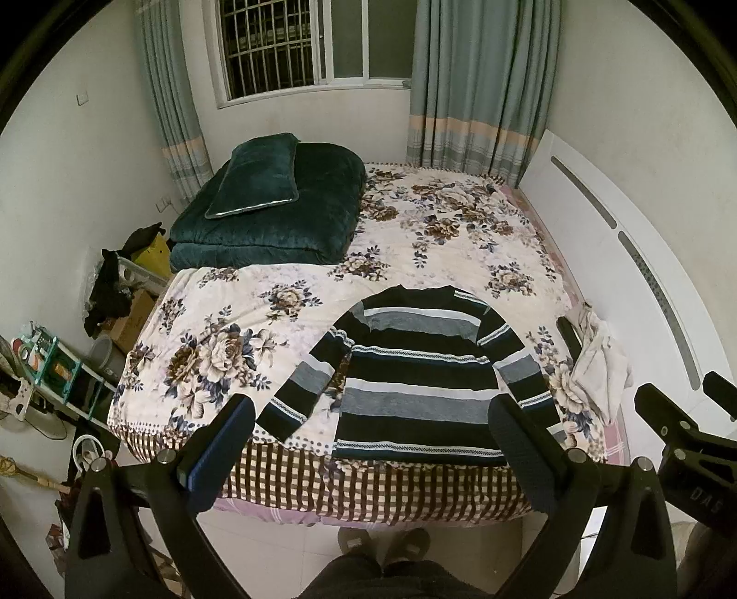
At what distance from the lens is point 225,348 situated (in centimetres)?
79.2

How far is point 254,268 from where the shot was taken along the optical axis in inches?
39.49

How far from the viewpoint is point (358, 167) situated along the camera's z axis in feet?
4.02

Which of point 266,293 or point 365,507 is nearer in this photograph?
point 365,507

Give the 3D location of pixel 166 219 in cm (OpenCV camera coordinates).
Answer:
(-159.8, -71.4, 166.1)

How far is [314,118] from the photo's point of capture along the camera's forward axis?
57.78 inches

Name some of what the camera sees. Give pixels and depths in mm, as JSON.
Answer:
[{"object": "floral bed sheet", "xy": [231, 323], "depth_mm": 848}, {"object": "pillow", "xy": [257, 175], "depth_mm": 1002}, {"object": "crumpled white cloth", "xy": [599, 364], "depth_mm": 655}, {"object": "small striped sweater", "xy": [417, 378], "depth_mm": 744}]

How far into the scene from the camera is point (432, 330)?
33.05 inches

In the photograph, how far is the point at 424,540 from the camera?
2.510 ft

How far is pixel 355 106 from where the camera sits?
1.40 meters

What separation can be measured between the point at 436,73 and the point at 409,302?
4.366 ft

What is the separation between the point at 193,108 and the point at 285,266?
5.115 feet

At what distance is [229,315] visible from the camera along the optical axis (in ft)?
2.84

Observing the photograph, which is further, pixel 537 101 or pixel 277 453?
pixel 537 101

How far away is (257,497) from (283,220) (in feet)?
2.98

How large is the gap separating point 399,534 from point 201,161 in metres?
2.46

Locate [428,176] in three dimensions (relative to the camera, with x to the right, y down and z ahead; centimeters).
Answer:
(31.4, -74.8, 140.7)

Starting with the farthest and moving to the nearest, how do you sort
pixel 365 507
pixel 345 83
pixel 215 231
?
pixel 345 83 > pixel 215 231 > pixel 365 507
